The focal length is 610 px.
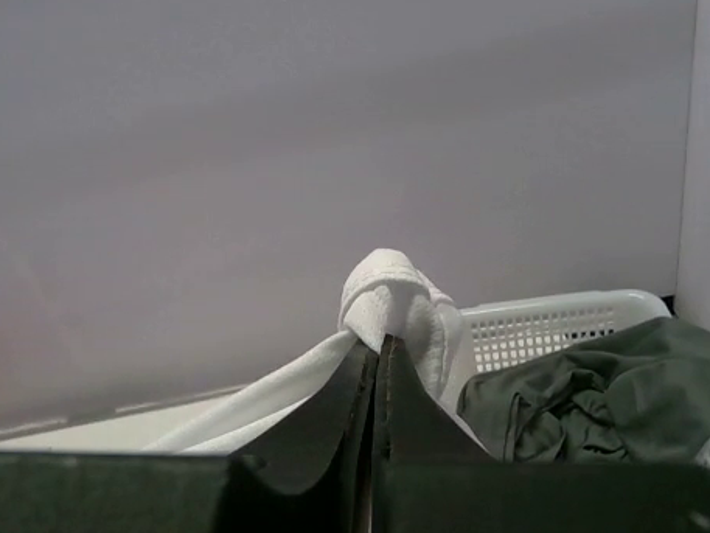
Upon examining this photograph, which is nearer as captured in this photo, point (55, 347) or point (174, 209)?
point (174, 209)

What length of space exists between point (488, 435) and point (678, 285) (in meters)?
0.378

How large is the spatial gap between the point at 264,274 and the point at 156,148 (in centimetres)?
19.6

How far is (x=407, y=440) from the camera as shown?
0.275 ft

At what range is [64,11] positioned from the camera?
613mm

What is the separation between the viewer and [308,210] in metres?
0.731

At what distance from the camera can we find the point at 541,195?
716mm

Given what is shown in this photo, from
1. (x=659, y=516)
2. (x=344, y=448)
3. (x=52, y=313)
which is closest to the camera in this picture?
(x=659, y=516)

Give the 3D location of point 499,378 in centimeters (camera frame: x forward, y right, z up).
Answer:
(65.8, 16.0, -12.3)

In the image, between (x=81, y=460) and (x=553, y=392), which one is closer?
(x=81, y=460)

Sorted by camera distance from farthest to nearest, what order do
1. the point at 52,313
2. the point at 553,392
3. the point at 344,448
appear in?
the point at 52,313 > the point at 553,392 > the point at 344,448

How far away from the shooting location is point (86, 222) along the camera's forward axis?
74.2 centimetres

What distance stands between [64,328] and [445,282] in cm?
50.5

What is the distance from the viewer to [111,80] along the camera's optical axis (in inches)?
25.57

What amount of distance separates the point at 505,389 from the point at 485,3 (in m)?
0.395

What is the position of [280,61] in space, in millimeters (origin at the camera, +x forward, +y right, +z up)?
(636, -75, 210)

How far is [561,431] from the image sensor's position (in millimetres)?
606

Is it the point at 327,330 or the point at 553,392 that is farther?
the point at 327,330

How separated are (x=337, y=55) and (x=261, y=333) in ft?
1.254

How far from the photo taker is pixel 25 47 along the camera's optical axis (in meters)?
0.632

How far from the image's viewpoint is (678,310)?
79.1 cm

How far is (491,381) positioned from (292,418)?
0.596 meters

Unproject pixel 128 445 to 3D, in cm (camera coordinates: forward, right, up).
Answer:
(81.7, -29.7, -23.6)
